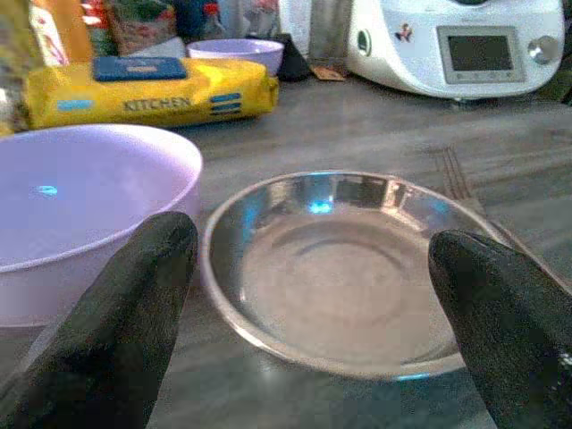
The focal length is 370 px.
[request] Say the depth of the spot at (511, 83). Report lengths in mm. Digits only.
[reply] 494
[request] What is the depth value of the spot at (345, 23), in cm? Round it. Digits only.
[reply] 63
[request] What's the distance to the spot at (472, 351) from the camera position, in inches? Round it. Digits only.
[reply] 3
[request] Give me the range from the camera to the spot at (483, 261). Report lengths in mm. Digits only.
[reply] 79
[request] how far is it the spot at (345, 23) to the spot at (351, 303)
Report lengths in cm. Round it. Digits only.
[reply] 58
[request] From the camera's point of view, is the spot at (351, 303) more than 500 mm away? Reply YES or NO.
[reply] NO
